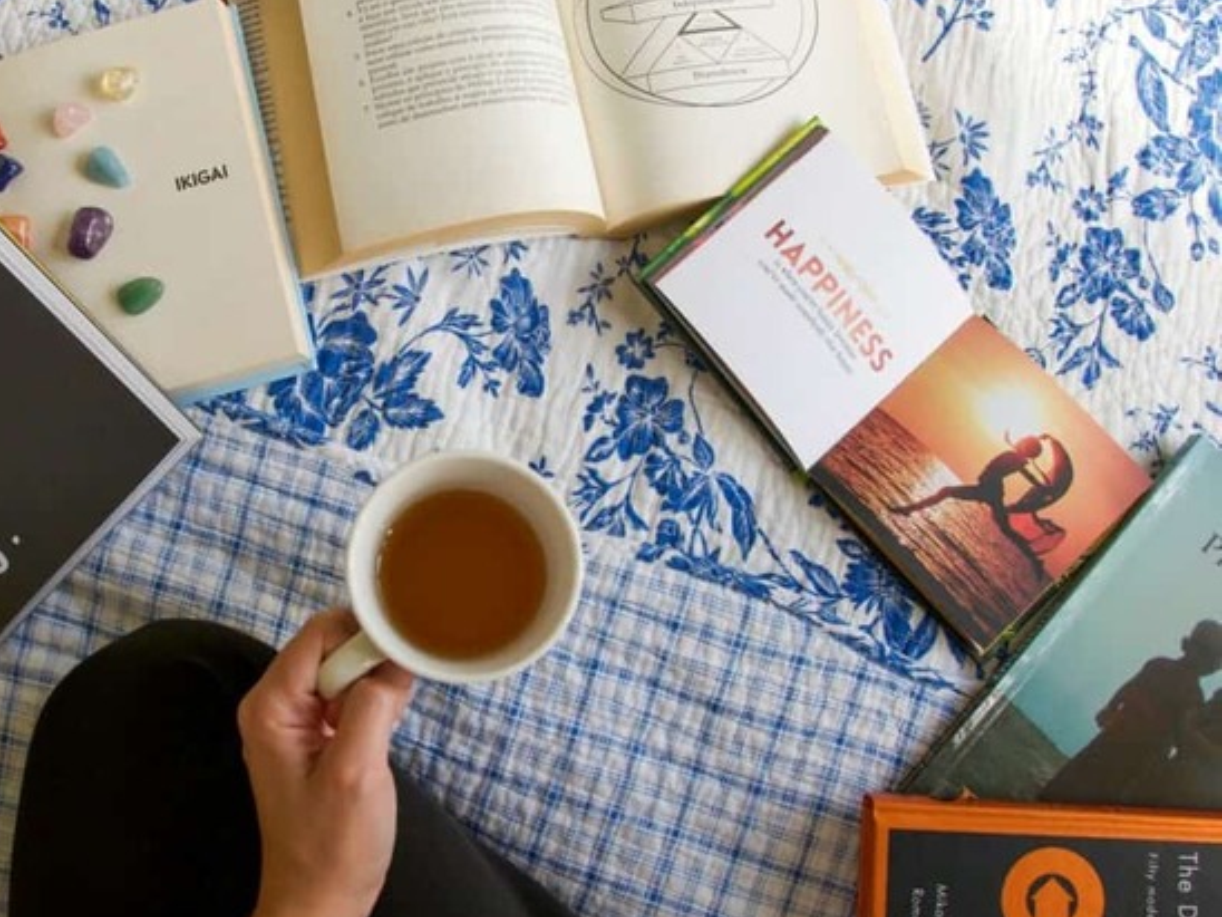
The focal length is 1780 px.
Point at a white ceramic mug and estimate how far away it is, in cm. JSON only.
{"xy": [375, 534], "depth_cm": 71.2}
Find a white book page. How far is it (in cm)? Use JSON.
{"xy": [163, 195], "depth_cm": 85.1}
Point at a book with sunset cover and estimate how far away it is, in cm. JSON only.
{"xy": [893, 384], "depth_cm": 84.6}
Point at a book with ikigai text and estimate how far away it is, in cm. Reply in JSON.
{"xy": [45, 175], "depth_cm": 85.5}
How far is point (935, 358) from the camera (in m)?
0.851
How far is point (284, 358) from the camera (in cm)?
84.0
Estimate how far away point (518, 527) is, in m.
0.726
